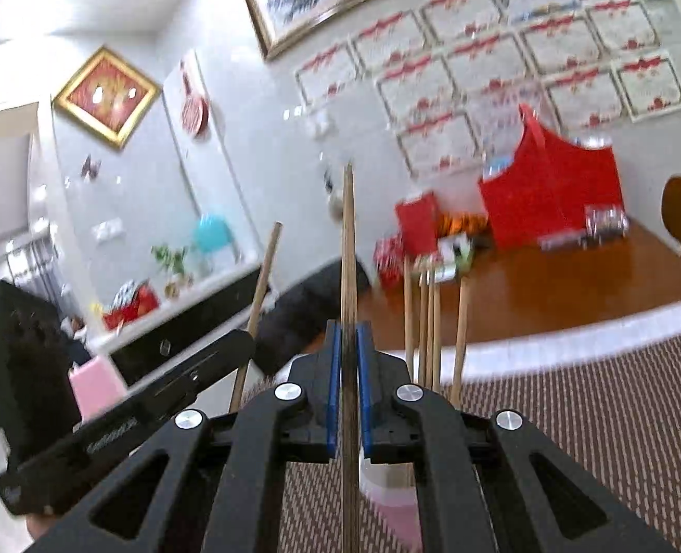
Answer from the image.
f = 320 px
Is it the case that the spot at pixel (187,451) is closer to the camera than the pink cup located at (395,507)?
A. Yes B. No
A
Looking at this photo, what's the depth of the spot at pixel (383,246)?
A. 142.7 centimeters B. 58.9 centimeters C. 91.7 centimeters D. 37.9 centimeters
C
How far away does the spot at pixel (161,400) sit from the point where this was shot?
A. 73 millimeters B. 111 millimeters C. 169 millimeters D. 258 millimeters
B
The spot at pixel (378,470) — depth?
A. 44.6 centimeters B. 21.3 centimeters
B
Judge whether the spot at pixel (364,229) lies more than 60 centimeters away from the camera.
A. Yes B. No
A
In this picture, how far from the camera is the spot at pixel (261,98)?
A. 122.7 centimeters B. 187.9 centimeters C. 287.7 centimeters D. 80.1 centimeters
A
